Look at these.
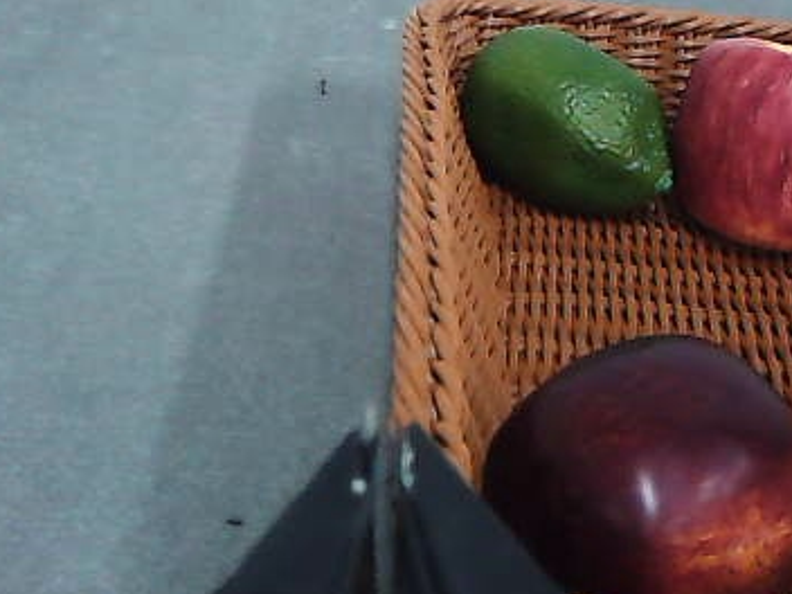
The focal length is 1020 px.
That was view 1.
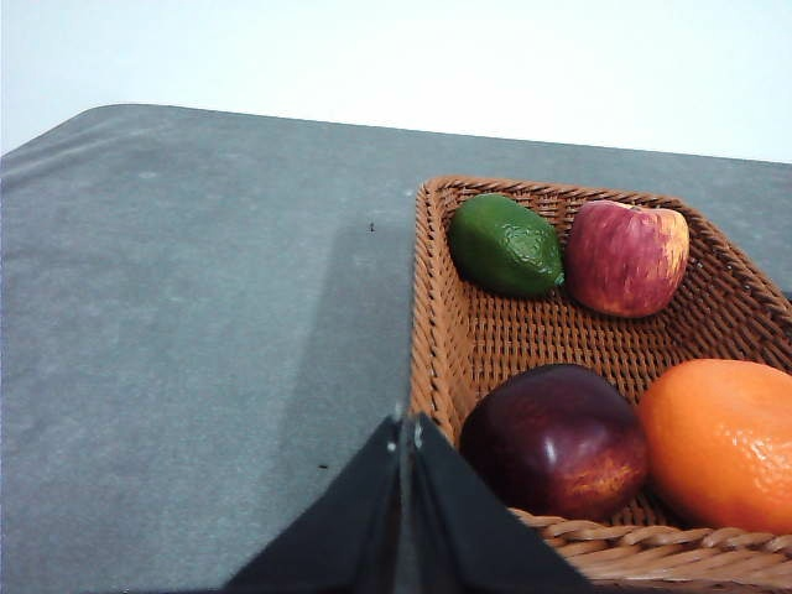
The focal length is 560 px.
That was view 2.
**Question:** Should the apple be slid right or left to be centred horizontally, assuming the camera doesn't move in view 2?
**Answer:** Left

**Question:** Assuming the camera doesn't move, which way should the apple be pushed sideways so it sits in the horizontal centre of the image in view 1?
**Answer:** Left

